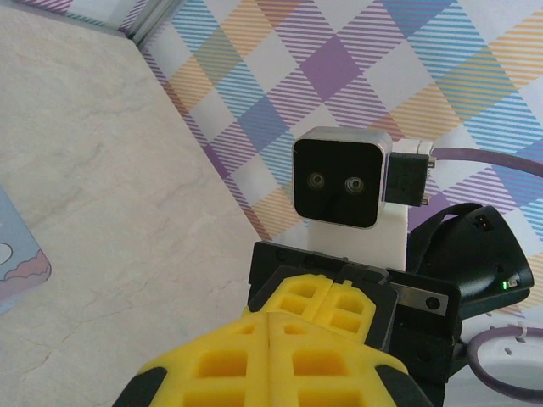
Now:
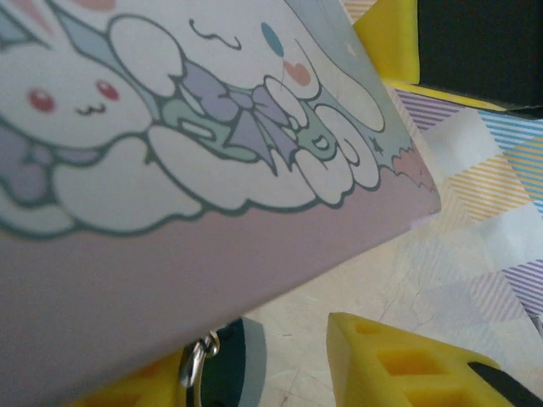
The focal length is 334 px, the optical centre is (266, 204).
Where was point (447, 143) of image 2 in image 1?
[248, 181]
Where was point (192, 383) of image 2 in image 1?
on the gripper
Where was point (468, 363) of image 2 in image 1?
on the gripper
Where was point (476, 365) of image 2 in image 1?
on the gripper
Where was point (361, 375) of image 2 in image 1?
on the gripper
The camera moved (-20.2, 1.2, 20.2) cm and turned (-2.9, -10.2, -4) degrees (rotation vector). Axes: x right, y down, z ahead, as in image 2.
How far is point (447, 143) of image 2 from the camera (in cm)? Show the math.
Match in image 1: (248, 181)
Lens distortion: small
Without the rotation = (248, 181) rotated by (2.9, 10.2, 4) degrees = (310, 165)
Shift in x = 310 − 447 = -137 px
Pixels from centre = 310 − 266 = 44 px
Depth = (focal length × move right − pixels from centre × move ahead) / shift = (334 × (-20.2) − 44 × 20.2) / (-137) = (-6746.8 − 888.8) / (-137) = -7635.6 / (-137) = 55.7 cm
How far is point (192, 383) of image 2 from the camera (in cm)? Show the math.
Match in image 1: it moves with the camera, so can't triangulate
Depth ≈ 6.9 cm
